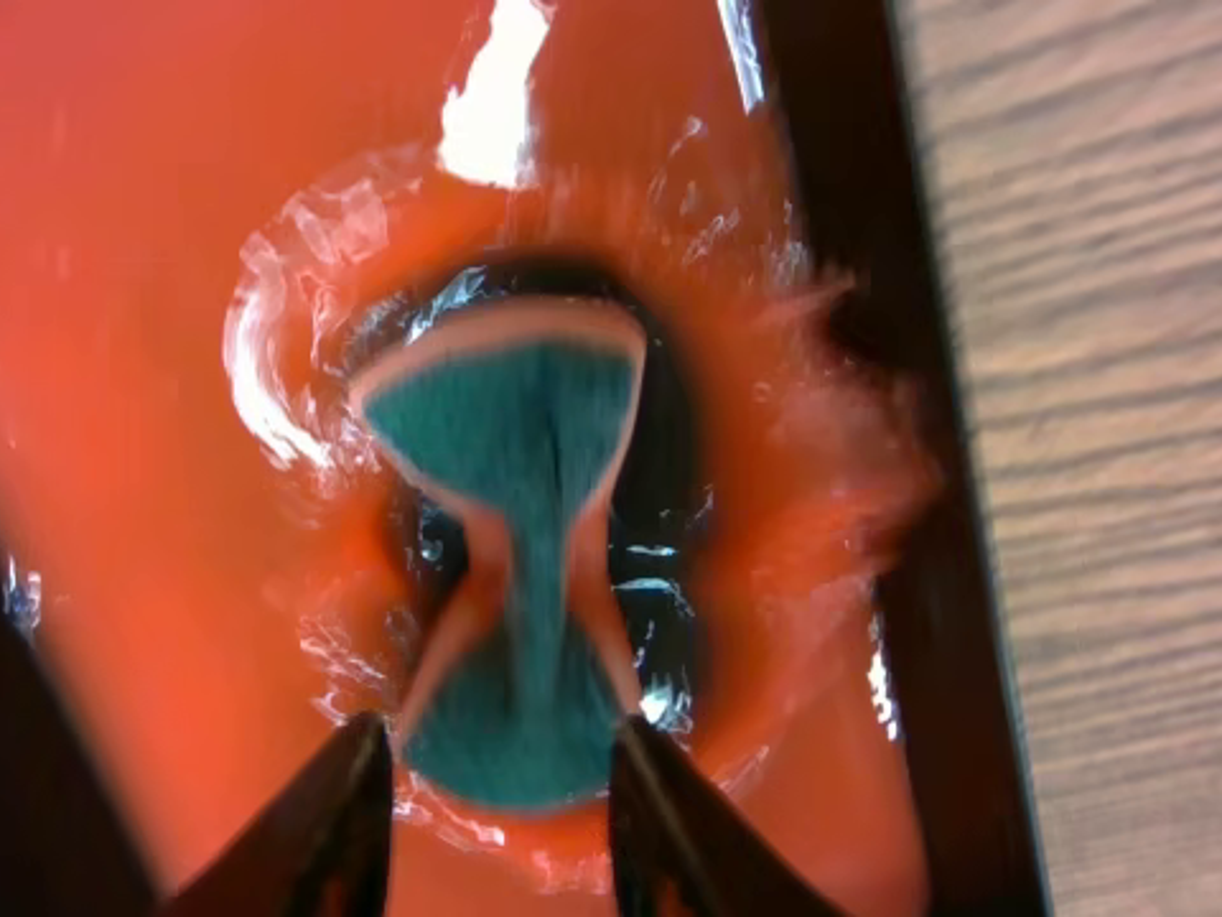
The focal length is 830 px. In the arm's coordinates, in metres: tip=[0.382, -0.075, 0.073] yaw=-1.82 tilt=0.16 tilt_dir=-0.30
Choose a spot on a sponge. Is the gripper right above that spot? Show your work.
Sponge: at (495, 406)
Where the gripper would land: (495, 615)
Gap right in the image ≈ 0.000 m
Gap up in the image ≈ 0.033 m
Image right, in the arm's axes = (cos(yaw), sin(yaw)) = (cos(-1.82), sin(-1.82)) = (-0.247, -0.969)
Image up, in the arm's axes = (-sin(yaw), cos(yaw)) = (0.969, -0.247)
Move = gap right × image right + gap up × image up = 0.000 × (-0.247, -0.969) + 0.033 × (0.969, -0.247) = (0.032, -0.008) m
Target = tip + move = (0.382, -0.075) + (0.032, -0.008) = (0.414, -0.083) m
Length of the move = √(0.032² + (-0.008)²) = 0.033 m
Lined up (within 0.02 m)? 0.033 ≥ 0.02, so no
